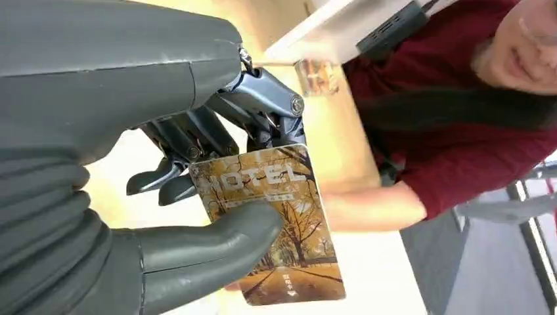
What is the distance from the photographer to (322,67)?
440 mm

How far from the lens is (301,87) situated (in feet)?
1.352

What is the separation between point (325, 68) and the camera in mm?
445
